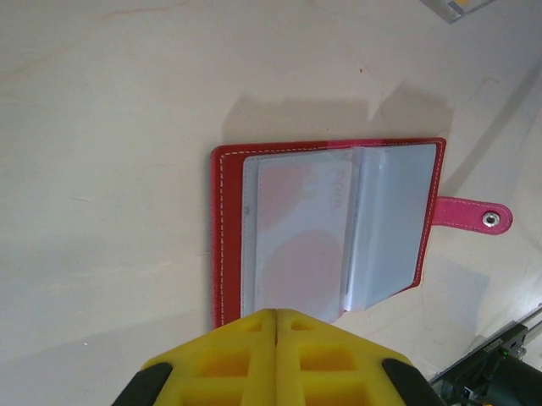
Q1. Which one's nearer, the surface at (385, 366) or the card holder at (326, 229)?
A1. surface at (385, 366)

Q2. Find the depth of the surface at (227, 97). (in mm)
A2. 124

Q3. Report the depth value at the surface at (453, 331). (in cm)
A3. 31.5

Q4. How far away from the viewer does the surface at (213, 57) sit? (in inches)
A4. 4.6

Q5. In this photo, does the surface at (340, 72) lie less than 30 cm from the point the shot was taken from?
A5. Yes.

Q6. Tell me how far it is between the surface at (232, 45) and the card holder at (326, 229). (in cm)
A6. 9.1

